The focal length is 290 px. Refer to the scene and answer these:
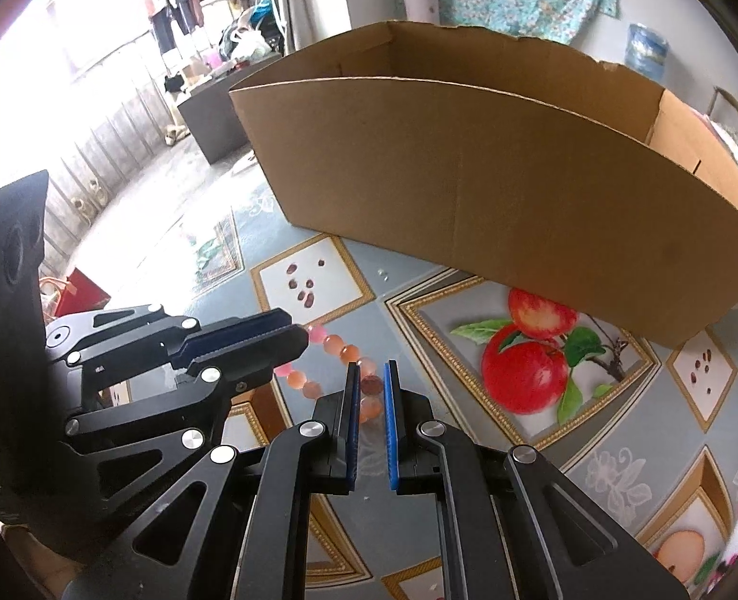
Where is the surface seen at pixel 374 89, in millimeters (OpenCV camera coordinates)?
(1, -77, 88)

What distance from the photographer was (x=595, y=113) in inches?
6.98

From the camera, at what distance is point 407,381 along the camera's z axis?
14.2 cm

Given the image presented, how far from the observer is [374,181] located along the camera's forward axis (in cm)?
13.5

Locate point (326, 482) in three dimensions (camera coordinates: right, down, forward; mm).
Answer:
(-11, 47, 65)

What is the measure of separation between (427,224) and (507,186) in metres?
0.051

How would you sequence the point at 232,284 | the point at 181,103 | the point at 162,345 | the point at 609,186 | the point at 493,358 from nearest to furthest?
the point at 609,186, the point at 162,345, the point at 493,358, the point at 232,284, the point at 181,103

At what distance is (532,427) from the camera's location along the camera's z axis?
118mm

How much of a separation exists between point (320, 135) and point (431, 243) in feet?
0.268

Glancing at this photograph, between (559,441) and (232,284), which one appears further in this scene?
(232,284)

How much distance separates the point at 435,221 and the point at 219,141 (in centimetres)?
149.9

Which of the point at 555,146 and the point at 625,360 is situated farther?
the point at 625,360

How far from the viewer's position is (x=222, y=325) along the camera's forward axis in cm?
11.6

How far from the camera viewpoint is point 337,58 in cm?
17.4

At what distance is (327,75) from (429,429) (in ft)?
0.770

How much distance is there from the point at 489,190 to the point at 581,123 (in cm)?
5.0

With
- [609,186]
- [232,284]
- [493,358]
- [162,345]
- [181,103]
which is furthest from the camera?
[181,103]

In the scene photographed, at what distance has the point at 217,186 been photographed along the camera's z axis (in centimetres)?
26.7

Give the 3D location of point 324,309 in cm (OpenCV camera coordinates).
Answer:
(-2.6, 0.6, 17.1)

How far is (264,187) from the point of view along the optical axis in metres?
0.245

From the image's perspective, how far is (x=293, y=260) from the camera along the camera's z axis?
0.194 meters

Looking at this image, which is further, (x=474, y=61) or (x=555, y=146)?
(x=474, y=61)

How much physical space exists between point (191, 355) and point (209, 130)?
4.849 feet
